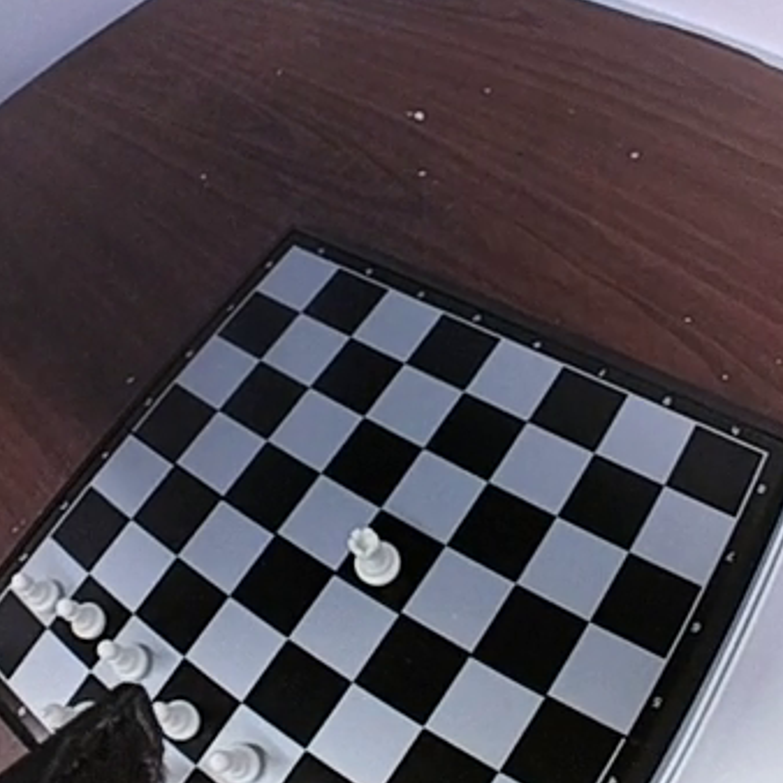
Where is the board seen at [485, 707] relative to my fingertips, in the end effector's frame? Left: 0.3cm, down: 14.3cm, forward: 11.8cm.
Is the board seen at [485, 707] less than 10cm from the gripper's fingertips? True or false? False.
